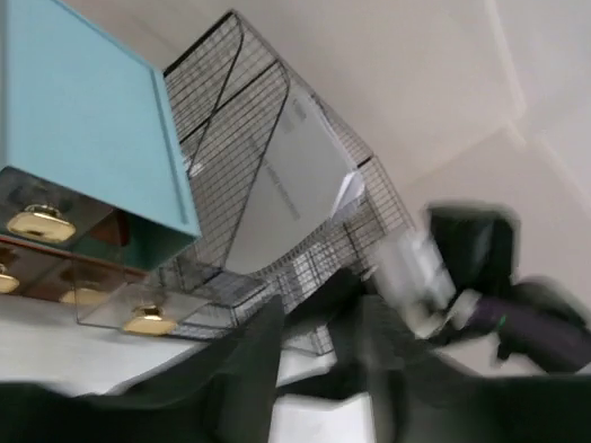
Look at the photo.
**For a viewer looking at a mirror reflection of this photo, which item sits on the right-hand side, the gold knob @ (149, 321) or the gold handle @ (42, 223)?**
the gold handle

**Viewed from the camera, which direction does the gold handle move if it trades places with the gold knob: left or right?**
right

